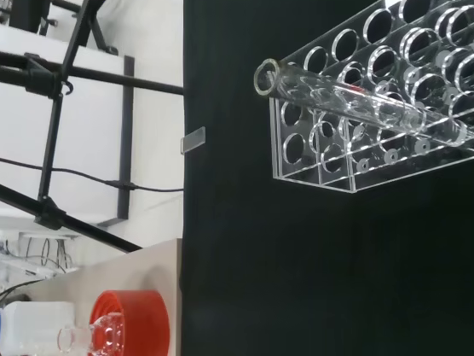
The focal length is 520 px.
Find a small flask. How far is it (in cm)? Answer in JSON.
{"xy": [121, 326], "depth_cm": 51.7}
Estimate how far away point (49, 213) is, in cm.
69.0
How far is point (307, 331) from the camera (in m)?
0.38
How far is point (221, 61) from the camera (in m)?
0.54
